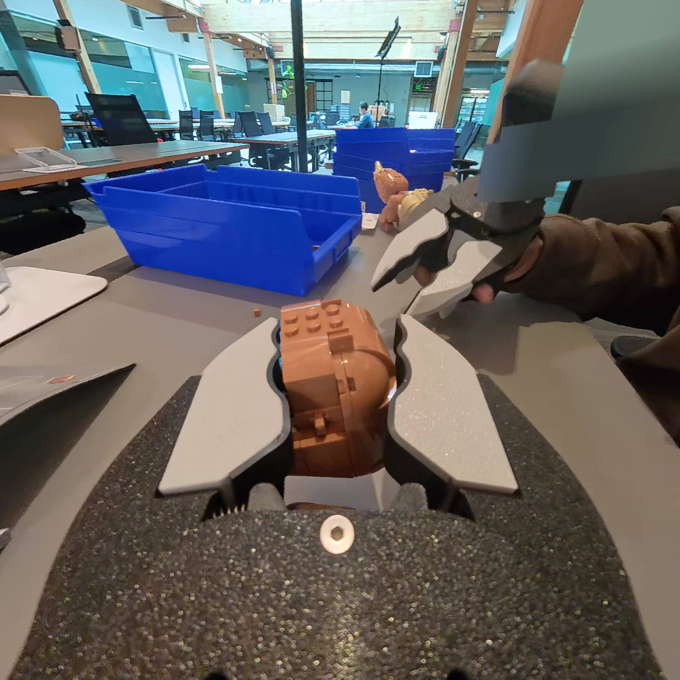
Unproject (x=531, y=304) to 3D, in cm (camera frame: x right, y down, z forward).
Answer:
(23.9, -4.5, 35.7)

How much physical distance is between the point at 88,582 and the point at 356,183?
0.473 metres

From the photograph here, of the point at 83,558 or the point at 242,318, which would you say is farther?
the point at 242,318

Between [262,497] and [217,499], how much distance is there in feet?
0.036

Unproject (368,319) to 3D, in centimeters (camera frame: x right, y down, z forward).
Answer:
(1.1, -0.8, 11.5)

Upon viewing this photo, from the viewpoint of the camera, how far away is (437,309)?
22.8 centimetres

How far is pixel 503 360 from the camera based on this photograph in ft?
0.883

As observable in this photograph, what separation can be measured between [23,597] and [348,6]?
7.679 metres

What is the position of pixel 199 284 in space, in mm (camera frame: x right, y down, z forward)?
(-179, -71, 364)

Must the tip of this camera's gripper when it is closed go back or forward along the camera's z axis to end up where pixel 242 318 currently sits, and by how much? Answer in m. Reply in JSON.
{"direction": "forward", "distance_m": 0.164}

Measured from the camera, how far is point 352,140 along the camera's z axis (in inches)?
32.48

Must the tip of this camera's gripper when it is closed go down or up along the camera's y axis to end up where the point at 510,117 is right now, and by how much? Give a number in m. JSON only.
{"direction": "up", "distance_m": 0.141}

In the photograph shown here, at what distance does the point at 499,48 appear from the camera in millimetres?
4840

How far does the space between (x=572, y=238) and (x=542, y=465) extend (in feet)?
1.058

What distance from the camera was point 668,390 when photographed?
0.712 feet

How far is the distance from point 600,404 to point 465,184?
216 millimetres

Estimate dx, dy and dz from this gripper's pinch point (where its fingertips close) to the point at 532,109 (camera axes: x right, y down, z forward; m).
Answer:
(0.121, -0.133, 0.033)

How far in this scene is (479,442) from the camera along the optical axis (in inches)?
2.75

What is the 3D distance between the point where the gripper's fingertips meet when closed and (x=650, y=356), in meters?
0.270

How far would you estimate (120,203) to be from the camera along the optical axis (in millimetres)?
333

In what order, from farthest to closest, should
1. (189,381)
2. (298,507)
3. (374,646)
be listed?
(298,507), (189,381), (374,646)

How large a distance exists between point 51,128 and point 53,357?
1983 mm

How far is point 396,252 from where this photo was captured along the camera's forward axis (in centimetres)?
24.4

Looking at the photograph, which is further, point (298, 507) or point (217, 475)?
point (298, 507)

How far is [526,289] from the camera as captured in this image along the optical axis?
33.1cm

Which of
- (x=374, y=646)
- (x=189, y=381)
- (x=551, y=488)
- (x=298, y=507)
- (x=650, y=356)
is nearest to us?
(x=374, y=646)

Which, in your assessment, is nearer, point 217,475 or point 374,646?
point 374,646
